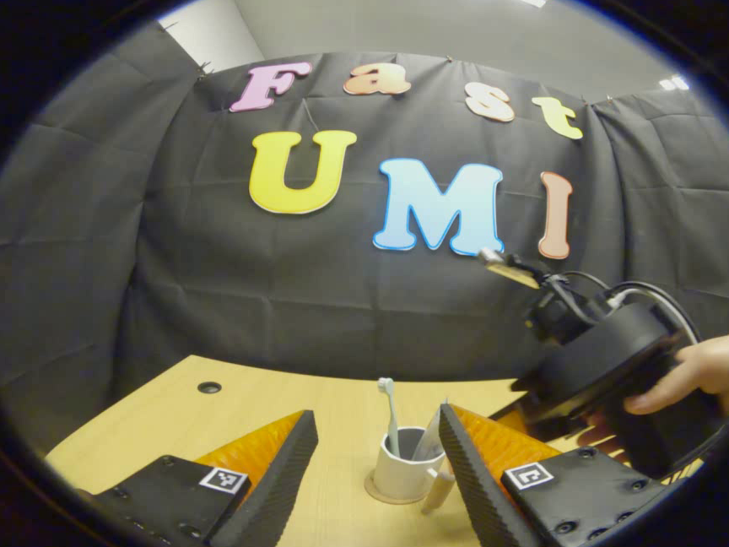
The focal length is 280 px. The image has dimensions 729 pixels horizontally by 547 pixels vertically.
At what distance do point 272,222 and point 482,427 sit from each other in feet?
2.653

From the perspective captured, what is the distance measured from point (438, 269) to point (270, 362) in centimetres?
61.6

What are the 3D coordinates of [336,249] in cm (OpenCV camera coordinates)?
(-8.3, -8.1, 78.5)

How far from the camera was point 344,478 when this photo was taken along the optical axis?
11.62 inches

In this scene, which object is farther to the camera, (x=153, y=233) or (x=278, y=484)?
(x=153, y=233)

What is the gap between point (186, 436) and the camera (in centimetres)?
31.6

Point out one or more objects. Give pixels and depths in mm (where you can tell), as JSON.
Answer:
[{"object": "pale wood-grain desktop", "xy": [342, 535]}, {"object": "white cup", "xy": [402, 477], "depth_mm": 249}, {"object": "round brown coaster", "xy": [371, 491], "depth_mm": 264}]

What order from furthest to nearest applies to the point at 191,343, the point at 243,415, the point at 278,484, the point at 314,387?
the point at 191,343 > the point at 314,387 > the point at 243,415 > the point at 278,484

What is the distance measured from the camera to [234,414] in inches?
17.22

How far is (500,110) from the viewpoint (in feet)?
2.560

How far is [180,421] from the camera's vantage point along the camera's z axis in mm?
356

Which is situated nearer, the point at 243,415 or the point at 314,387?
the point at 243,415

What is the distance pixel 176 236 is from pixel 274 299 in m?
0.457

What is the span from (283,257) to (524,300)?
0.792 meters

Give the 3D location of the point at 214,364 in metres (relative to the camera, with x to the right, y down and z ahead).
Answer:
(-0.446, 0.295, 0.666)

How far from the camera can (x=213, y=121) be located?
0.795m

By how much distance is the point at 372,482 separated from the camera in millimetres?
288

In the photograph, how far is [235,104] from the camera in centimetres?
80.0
